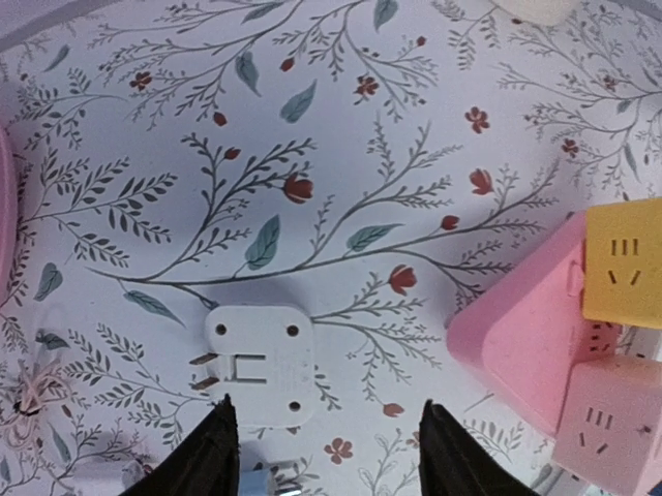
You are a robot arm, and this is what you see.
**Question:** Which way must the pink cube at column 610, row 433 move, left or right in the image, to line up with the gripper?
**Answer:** Left

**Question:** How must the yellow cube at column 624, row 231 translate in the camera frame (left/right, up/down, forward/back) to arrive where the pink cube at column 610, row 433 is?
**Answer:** 0.007 m to the left, then 0.095 m down, then 0.014 m back

